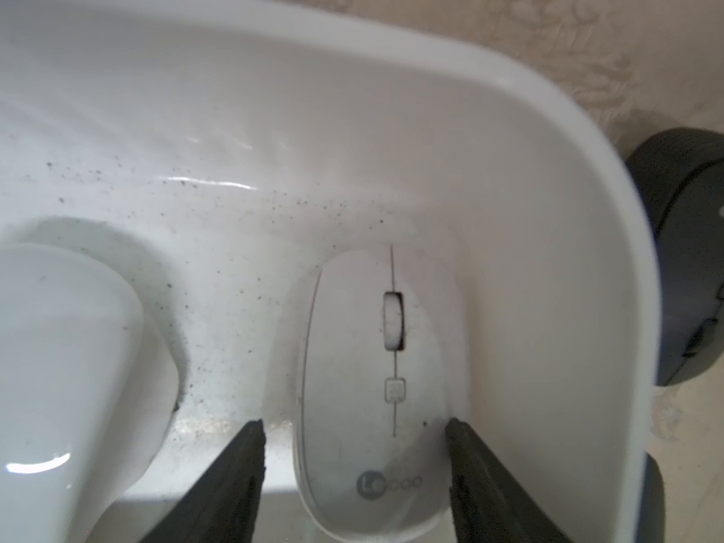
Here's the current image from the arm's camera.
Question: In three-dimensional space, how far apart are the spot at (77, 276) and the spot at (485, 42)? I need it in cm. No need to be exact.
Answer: approx. 16 cm

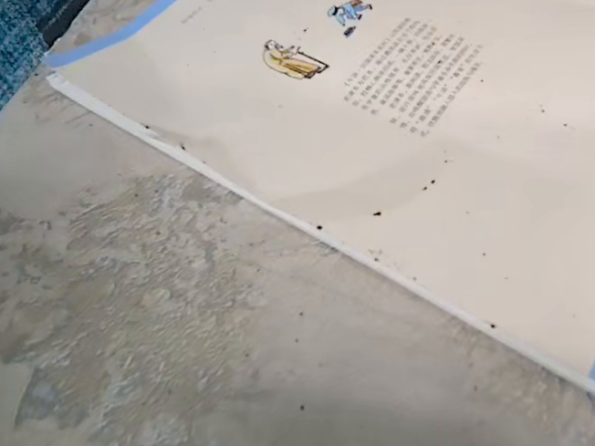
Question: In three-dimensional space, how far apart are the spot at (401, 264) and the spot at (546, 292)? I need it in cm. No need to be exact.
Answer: approx. 5 cm

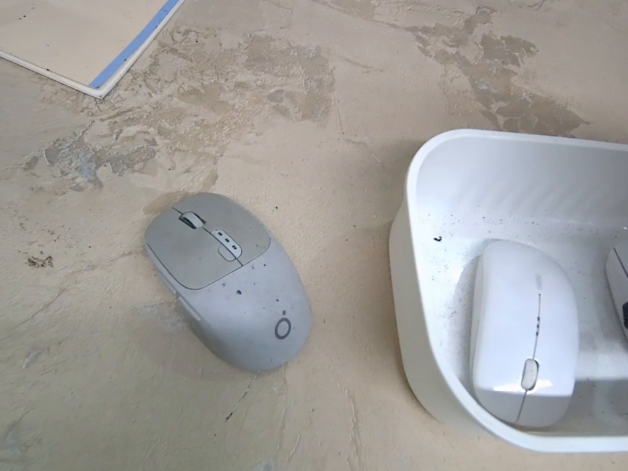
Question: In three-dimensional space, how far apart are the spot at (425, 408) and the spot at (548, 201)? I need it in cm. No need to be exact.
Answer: approx. 17 cm

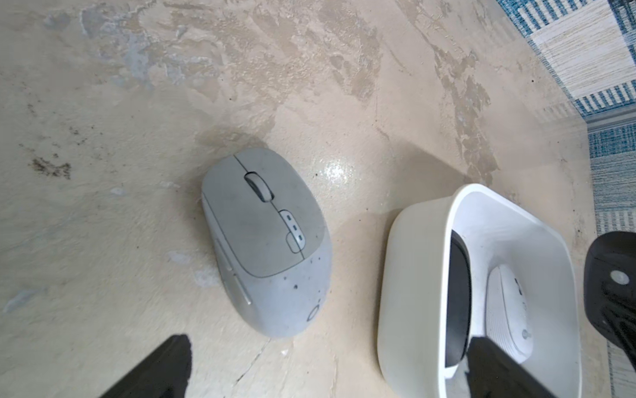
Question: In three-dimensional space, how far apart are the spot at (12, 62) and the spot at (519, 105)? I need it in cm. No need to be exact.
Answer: approx. 55 cm

